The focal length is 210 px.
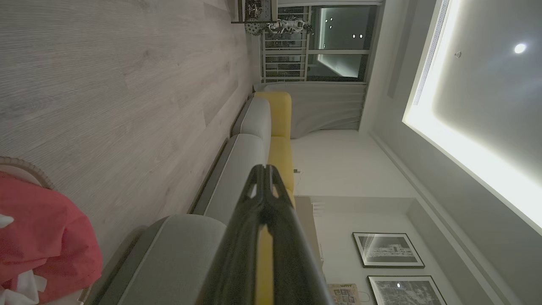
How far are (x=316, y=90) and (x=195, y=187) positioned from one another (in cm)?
305.5

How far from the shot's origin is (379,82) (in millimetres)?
3675

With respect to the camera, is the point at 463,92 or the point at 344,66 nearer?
the point at 463,92

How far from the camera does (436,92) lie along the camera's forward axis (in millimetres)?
2834

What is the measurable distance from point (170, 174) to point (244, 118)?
1.312 metres

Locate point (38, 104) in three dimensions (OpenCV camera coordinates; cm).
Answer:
(-48.1, -8.6, 40.6)

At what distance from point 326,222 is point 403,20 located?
3.382 meters

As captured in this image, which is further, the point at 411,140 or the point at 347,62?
the point at 347,62

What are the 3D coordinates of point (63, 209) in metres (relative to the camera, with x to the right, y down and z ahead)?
(-0.324, 0.101, 0.311)

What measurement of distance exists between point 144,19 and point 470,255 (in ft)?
9.996

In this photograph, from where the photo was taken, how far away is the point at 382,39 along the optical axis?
3.365 meters

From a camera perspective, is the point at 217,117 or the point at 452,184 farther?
the point at 452,184

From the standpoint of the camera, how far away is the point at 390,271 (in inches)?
79.34

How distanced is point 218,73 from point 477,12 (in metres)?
3.011

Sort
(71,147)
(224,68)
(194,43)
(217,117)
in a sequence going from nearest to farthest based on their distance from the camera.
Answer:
(71,147) → (194,43) → (217,117) → (224,68)

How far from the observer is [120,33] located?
2.061 ft

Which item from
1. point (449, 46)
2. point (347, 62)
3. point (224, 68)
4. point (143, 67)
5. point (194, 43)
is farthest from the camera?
point (347, 62)

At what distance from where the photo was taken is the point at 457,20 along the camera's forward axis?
2485 mm

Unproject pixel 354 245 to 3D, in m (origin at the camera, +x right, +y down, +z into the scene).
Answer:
(0.934, 1.104, 2.261)

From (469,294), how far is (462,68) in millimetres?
2479

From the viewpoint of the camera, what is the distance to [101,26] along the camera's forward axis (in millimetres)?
557

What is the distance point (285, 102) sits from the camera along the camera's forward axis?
300.6 centimetres

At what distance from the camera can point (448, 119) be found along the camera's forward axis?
8.577ft
